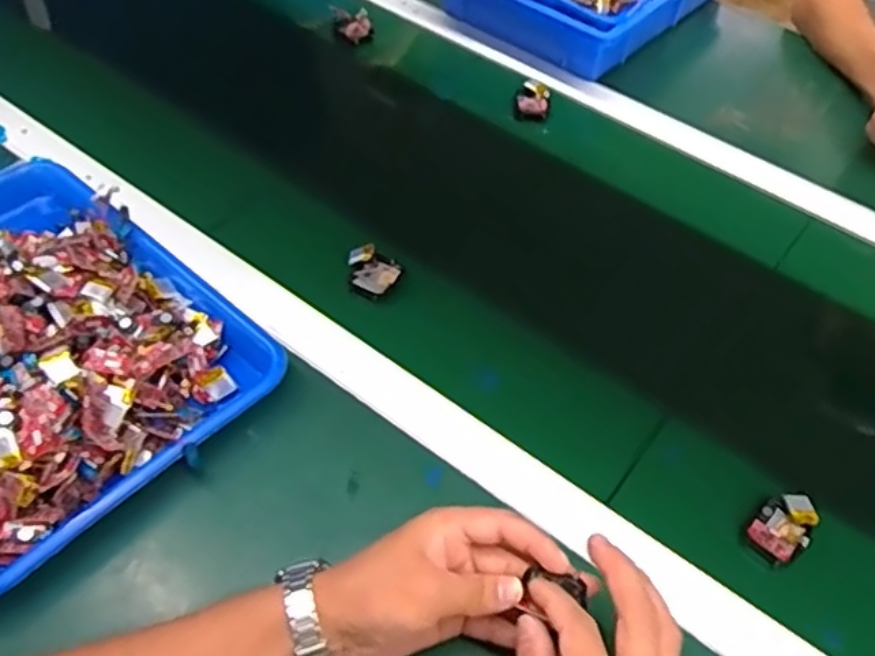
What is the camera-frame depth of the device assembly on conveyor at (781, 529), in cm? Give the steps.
Edge pixels: (808, 495), (760, 553)
Real size parallel to the image plane ≈ 5.2 cm
Size in the image = √((808 − 760)² + (553 − 495)²) = 75 px
Focal length ≈ 760 px
Depth = focal length × real size / size in the image = 760 × 5.2 / 75 = 52.7 cm
